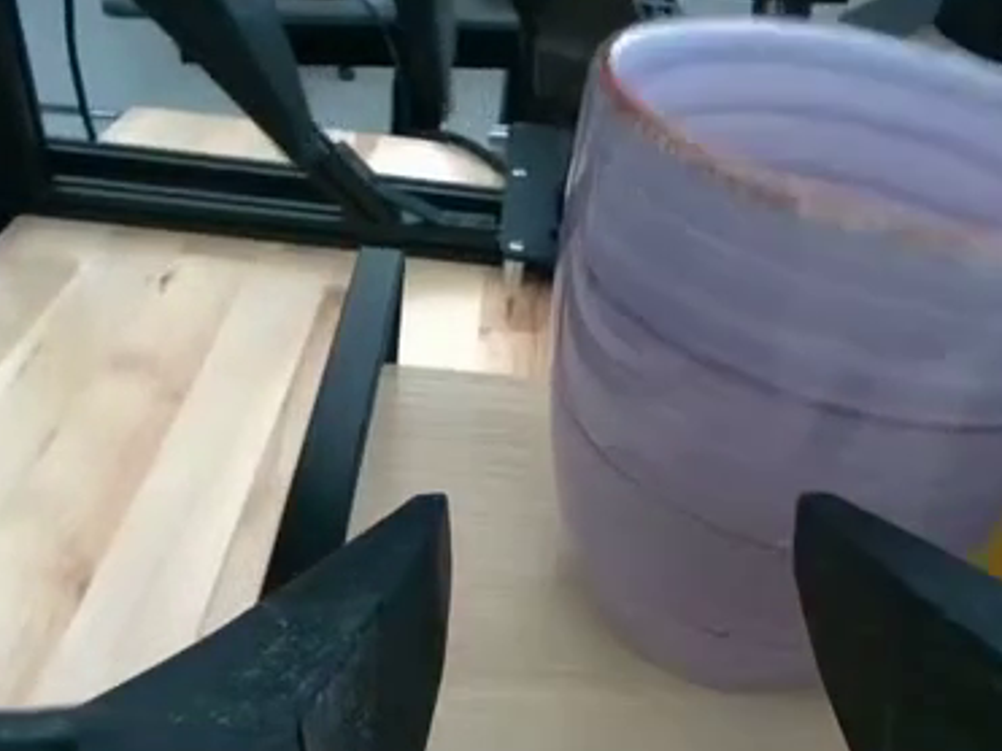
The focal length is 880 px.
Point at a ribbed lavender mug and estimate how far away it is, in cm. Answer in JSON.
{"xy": [876, 239], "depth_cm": 10.2}
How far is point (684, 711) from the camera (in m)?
0.164
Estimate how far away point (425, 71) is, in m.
0.170
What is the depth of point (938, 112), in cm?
15.6
